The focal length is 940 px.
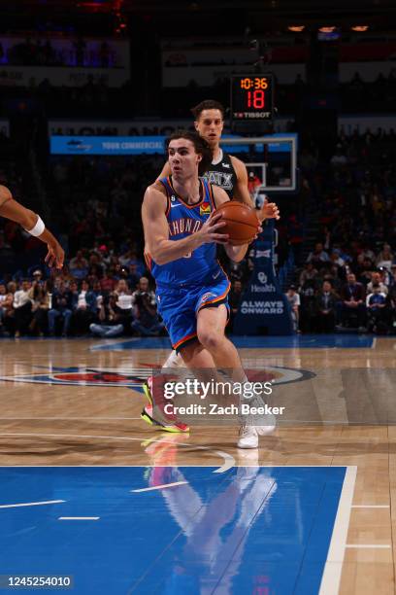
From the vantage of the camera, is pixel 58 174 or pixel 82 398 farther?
pixel 58 174

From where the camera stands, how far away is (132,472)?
5.84 m

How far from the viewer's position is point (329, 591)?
3.48 m

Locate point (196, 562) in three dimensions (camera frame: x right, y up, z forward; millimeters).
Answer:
(-6, -1087, 3877)

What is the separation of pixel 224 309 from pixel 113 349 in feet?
31.9

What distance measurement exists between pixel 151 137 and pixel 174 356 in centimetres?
2220

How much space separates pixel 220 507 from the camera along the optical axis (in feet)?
16.1

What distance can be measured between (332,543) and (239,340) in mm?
13957

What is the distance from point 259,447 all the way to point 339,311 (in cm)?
1345

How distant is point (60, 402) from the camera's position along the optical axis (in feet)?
30.9

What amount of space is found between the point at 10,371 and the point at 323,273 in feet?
30.8

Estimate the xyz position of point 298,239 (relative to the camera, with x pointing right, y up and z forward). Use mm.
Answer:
(2681, 1541, 25172)

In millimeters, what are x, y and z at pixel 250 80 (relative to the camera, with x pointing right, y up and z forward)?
(984, 4036, 17547)

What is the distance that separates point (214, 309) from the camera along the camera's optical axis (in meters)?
6.76

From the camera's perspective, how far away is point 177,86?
32594 millimetres

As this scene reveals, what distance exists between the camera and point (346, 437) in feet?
23.6

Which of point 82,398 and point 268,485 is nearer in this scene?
point 268,485

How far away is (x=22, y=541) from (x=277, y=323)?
50.2 feet

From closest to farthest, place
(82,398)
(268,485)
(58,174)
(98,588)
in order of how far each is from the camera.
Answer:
(98,588) < (268,485) < (82,398) < (58,174)

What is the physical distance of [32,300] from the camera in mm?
20656

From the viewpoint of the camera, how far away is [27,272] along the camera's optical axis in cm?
2511

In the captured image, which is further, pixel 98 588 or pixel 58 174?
pixel 58 174

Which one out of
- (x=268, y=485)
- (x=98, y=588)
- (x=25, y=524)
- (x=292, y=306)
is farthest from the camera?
(x=292, y=306)
